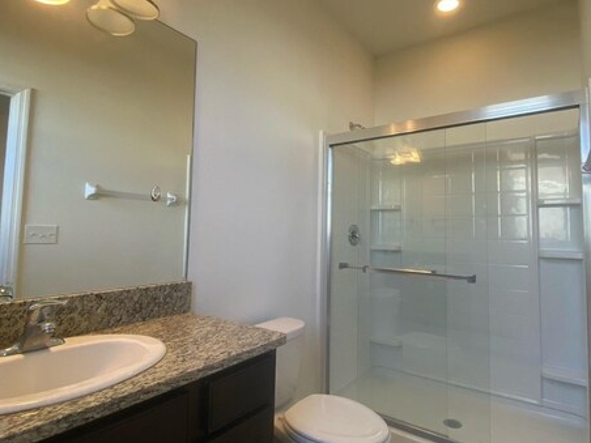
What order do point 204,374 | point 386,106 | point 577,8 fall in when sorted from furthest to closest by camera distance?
point 386,106
point 577,8
point 204,374

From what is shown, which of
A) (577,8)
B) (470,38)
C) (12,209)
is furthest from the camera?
(470,38)

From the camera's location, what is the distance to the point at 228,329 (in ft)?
3.65

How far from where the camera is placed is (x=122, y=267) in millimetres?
1235

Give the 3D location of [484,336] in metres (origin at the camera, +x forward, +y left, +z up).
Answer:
(2.04, -1.28, -0.77)

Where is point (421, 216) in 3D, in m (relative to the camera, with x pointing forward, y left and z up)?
(2.21, -0.93, 0.04)

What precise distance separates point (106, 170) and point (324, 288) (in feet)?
4.48

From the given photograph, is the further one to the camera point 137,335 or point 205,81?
point 205,81

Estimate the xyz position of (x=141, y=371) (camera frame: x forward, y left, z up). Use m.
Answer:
(0.79, 0.35, -0.34)

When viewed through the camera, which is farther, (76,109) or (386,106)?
(386,106)

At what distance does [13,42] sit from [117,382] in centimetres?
102

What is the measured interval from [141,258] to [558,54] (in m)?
2.67

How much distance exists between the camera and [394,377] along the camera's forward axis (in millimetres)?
2292

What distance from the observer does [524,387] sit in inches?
75.5

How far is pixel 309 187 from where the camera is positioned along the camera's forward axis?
6.74ft

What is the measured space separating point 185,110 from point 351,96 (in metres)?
1.45

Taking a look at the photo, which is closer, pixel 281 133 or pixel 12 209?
pixel 12 209

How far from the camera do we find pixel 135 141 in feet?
4.24

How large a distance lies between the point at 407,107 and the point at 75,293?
2.44 meters

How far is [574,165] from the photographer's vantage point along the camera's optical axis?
1.75m

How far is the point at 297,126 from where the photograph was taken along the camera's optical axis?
195 cm

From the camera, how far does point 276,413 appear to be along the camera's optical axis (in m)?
1.46

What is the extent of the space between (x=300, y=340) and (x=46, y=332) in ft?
3.17
